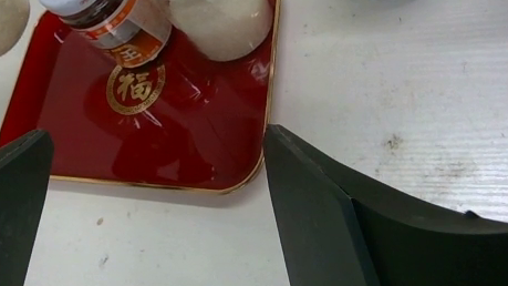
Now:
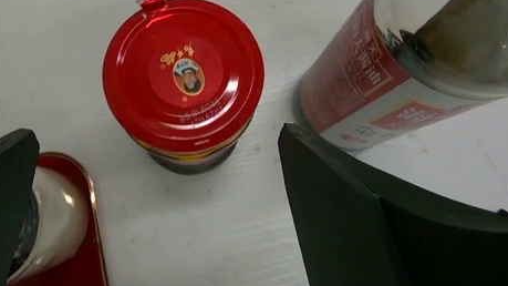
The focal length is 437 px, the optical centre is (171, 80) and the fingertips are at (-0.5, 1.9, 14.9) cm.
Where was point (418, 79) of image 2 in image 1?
out of view
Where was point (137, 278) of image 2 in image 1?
[303, 86]
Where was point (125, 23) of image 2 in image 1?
out of view
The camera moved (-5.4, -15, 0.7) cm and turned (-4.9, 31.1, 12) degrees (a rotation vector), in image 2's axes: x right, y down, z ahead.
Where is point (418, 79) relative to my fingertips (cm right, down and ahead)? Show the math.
Match in image 1: out of view, so can't triangulate
Depth ≈ 15.3 cm
Right of the camera ≈ 8.8 cm
Down from the camera ≈ 0.0 cm
From the fingertips = (right, down, depth) − fingertips = (8.8, 0.0, 15.3) − (-0.5, 1.9, 14.9) = (9.3, -1.9, 0.4) cm
If I closed now, would that point be between the fingertips? no
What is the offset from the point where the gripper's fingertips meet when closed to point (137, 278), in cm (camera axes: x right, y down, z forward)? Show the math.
Match in image 1: (303, 86)
Lens distortion: small
With the camera's turn undone = (303, 86) rotated by (4.9, -31.1, -12) degrees = (56, 46)
Shift in y = 46 − 278 = -232 px
Pixels from centre = 46 − 80 = -34 px
Depth = (focal length × move down − pixels from centre × move ahead) / shift = (437 × (-15) − (-34) × 0.7) / (-232) = (-6555 − (-23.8)) / (-232) = -6531.2 / (-232) = 28.2 cm
Right of the camera = (x − centre x) × depth / focal length = (137 − 171) × 28.2 / 437 = -2.2 cm
Down from the camera = (y − centre y) × depth / focal length = (278 − 80) × 28.2 / 437 = 12.8 cm
From the fingertips = (right, down, depth) − fingertips = (-2.2, 12.8, 28.2) − (-0.5, 1.9, 14.9) = (-1.7, 10.9, 13.3) cm
If I closed now, would that point be between the fingertips? no
